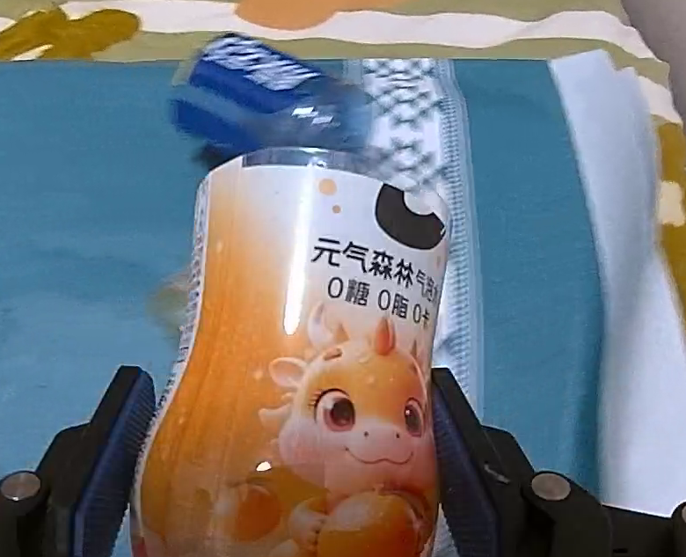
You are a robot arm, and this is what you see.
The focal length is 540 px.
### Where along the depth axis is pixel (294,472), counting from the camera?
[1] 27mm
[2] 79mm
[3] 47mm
[2] 79mm

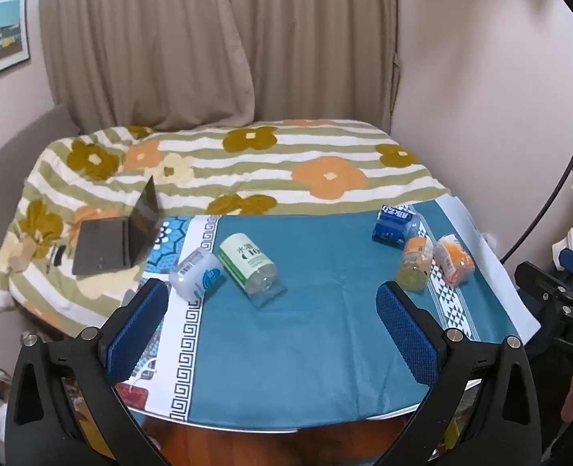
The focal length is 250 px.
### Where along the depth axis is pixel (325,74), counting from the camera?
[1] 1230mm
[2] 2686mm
[1] 1230mm

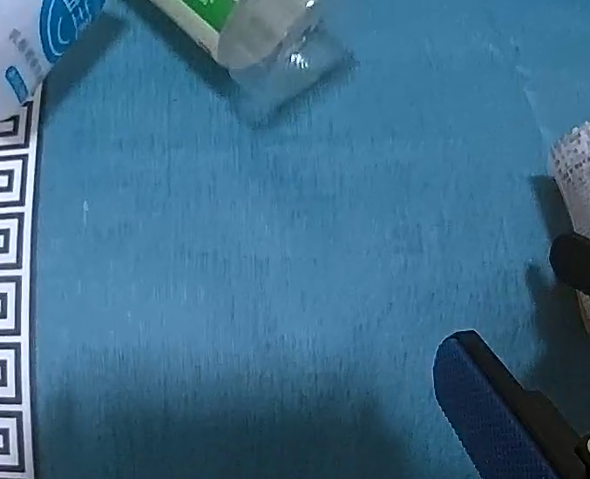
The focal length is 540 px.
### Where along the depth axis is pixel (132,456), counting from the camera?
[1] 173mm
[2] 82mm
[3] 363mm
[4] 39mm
[1] 173mm

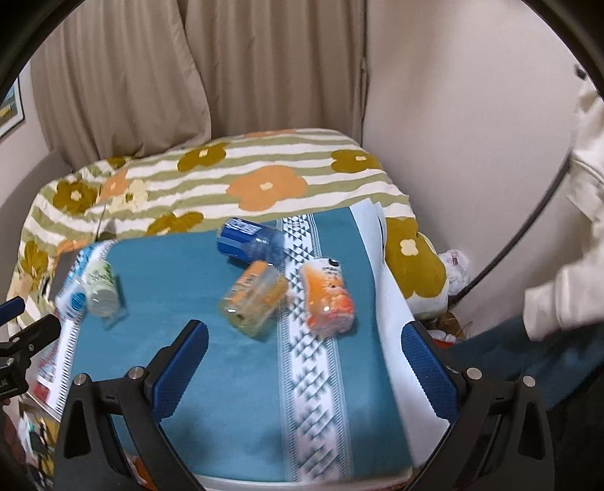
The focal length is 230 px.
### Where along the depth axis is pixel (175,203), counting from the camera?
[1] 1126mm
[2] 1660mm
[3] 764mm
[3] 764mm

